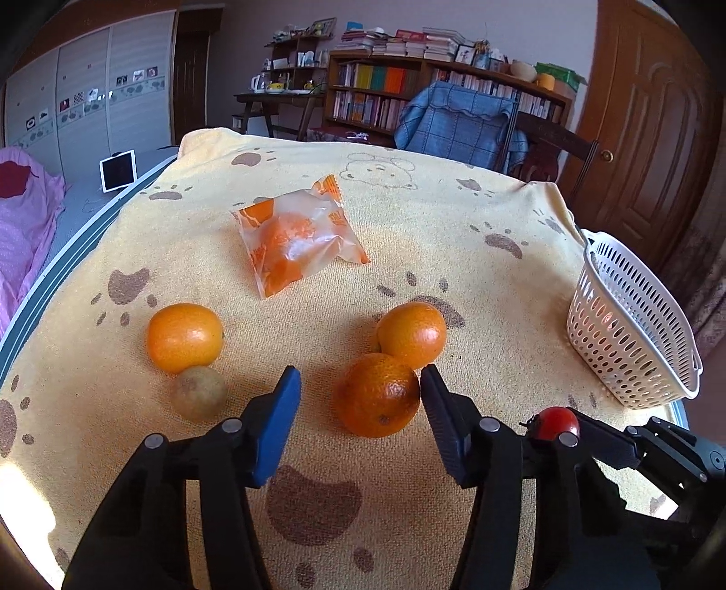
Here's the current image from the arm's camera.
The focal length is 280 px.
Measure point <210, 417> to point <444, 167>, straight line. Report lengths in centimeters. ~44.8 cm
So is point <210, 417> further from the camera than 7 cm, would you say? (Y/N) Y
Please tell me the depth of point <480, 270> as seen from the camera. Report lengths in centimeters. ~23.4 cm
distance point <211, 332> and point <282, 115>
Report lengths in centimeters. ~315.7 cm
Give an estimate of the distance between point <480, 270> and point <266, 221>. Report lengths in centimeters. ~18.2 cm
Is it point <296, 132> or point <444, 167> that's farther from the camera? point <296, 132>
Which is closer to the camera if you compare point <211, 332> and point <266, 221>? point <211, 332>
